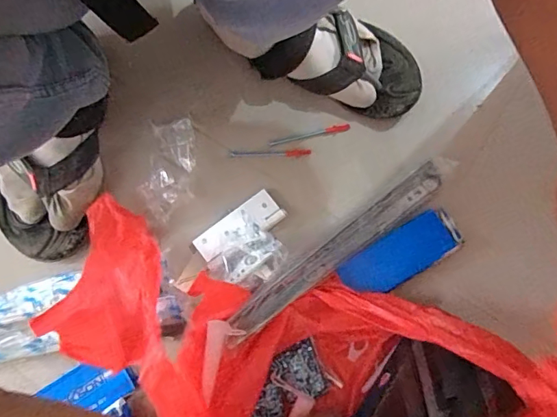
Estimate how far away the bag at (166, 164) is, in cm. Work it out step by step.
Edge pixels: (175, 120), (162, 224)
True size ≈ 12.0 cm
Apparent size = √((175 - 162)² + (224 - 120)²) = 105 px
Focal length ≈ 460 px
Distance = focal length · true size / apparent size = 460 · 12.0 / 105 = 52.6 cm
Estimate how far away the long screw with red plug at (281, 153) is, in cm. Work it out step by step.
Edge pixels: (229, 152), (311, 152)
True size ≈ 9.7 cm
Apparent size = 311 - 229 = 82 px
Distance = focal length · true size / apparent size = 460 · 9.7 / 82 = 54.4 cm
